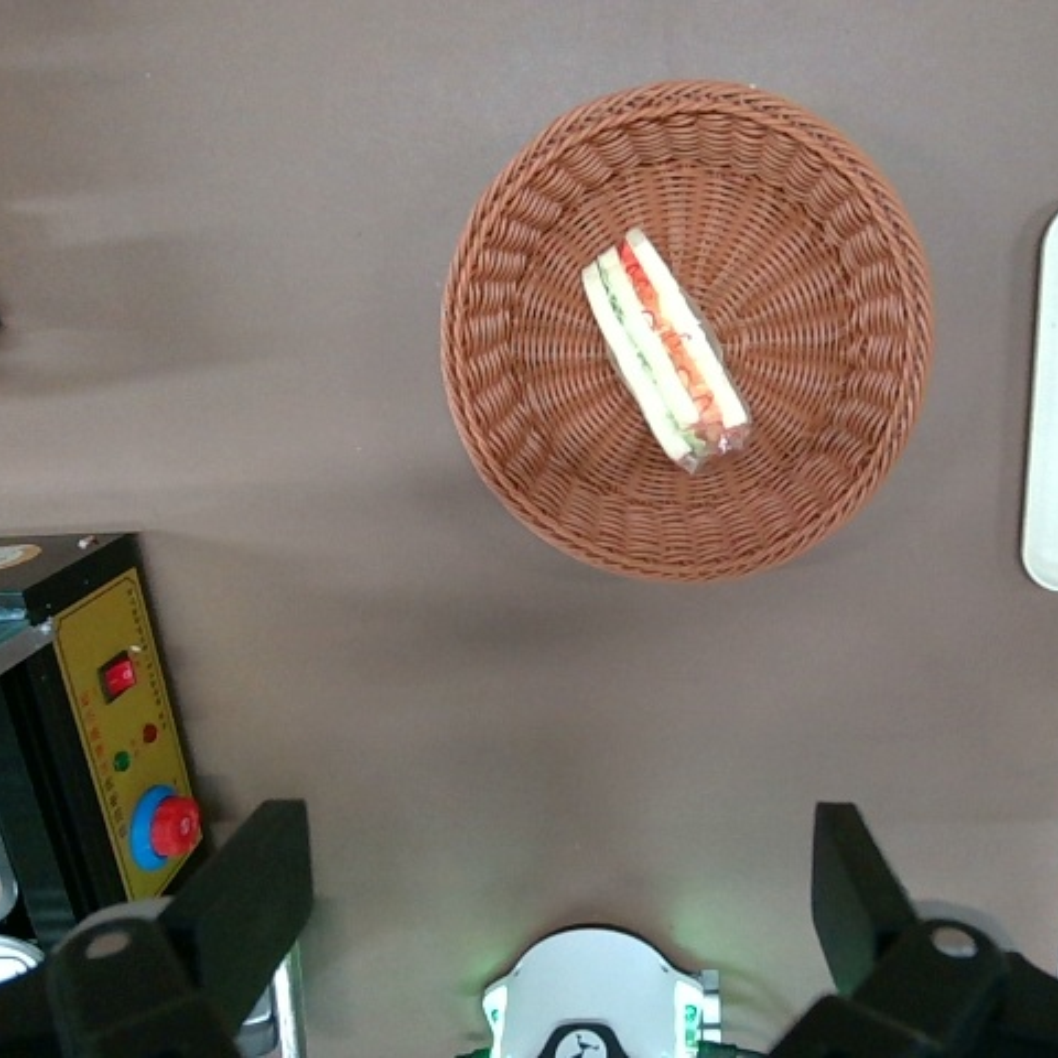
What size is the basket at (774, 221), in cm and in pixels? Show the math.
Physical size ≈ 28.9 cm
Edges: (686, 82), (686, 580)
Size in the image = 580 − 82 = 498 px
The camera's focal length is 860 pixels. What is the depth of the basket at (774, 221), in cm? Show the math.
Depth = focal length × physical size ÷ size in the image = 860 × 28.9 ÷ 498 = 49.9 cm
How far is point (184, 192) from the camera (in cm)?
53.7
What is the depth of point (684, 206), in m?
0.52
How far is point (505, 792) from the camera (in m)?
0.67
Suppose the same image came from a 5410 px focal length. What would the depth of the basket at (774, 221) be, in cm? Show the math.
Depth = focal length × physical size ÷ size in the image = 5410 × 28.9 ÷ 498 = 314.0 cm
